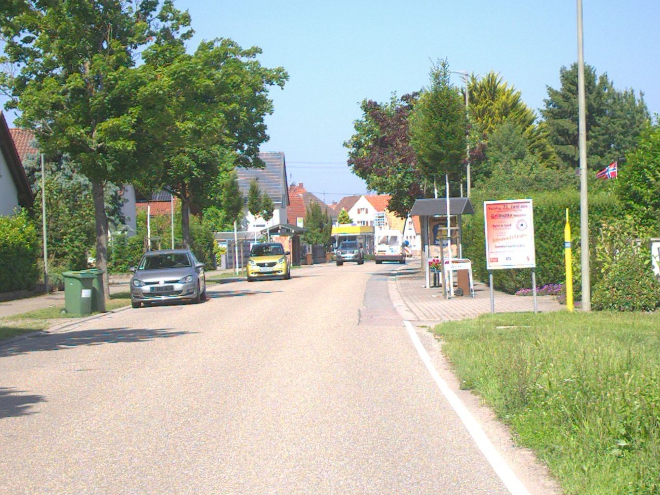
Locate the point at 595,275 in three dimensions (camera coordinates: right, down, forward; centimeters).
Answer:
(547, 57, 3672)

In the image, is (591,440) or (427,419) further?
(427,419)

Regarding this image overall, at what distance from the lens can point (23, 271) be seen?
5490cm

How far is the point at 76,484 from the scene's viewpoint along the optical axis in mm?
11092

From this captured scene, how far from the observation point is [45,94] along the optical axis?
48.0m

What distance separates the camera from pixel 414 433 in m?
14.3

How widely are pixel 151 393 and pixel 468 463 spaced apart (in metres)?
6.50

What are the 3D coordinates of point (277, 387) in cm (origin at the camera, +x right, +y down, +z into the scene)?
(-56, 147, 1888)

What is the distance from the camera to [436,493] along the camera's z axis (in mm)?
10868

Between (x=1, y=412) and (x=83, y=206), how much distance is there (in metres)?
56.0

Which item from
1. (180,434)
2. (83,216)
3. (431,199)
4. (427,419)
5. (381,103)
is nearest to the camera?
(180,434)

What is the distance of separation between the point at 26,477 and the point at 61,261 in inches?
1932

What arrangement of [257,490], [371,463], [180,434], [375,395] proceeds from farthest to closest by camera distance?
[375,395]
[180,434]
[371,463]
[257,490]

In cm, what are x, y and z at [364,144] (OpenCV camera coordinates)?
(148, -438, 7656)

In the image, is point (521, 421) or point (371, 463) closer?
point (371, 463)

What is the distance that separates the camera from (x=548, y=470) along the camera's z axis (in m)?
12.0

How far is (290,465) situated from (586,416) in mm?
2439

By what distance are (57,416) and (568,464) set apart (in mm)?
5669

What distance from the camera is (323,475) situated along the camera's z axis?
11.6m

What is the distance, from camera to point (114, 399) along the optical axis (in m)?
17.7

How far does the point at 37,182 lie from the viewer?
74.8 metres

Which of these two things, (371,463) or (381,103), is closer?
(371,463)

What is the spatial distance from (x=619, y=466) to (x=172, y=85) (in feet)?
120
